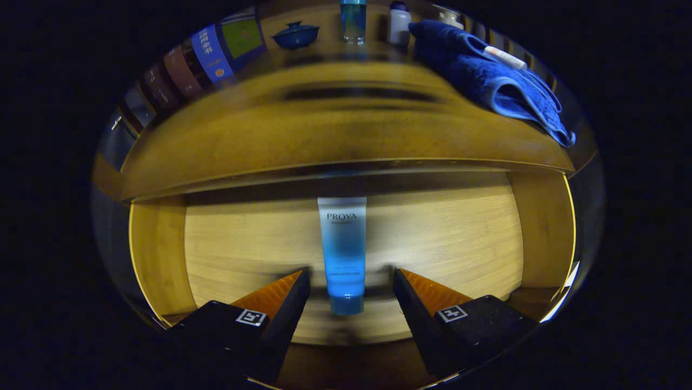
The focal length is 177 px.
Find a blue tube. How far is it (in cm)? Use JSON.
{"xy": [343, 254], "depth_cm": 13.1}
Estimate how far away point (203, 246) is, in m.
0.167
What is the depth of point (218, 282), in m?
0.155
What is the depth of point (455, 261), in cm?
15.7
